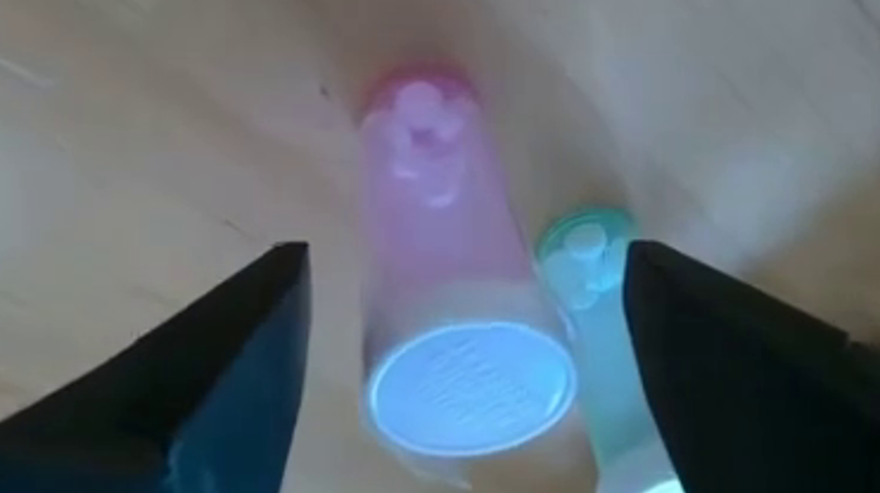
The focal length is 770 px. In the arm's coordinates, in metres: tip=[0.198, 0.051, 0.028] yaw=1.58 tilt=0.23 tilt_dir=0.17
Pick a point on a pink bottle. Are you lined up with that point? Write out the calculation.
Pink bottle: pixel (470, 380)
Where the gripper would land: (489, 264)
Gap right in the picture ≈ -0.004 m
Gap up in the picture ≈ -0.004 m
Picture right, in the arm's axes = (cos(yaw), sin(yaw)) = (cos(1.58), sin(1.58)) = (-0.009, 1.000)
Picture up, in the arm's axes = (-sin(yaw), cos(yaw)) = (-1.000, -0.009)
Move = gap right × picture right + gap up × picture up = -0.004 × (-0.009, 1.000) + (-0.004) × (-1.000, -0.009) = (0.004, -0.004) m
Goal = tip + move = (0.198, 0.051) + (0.004, -0.004) = (0.202, 0.047) m
Length of the move = √(0.004² + (-0.004)²) = 0.006 m
Lined up (within 0.02 m)? 0.006 < 0.02, so yes
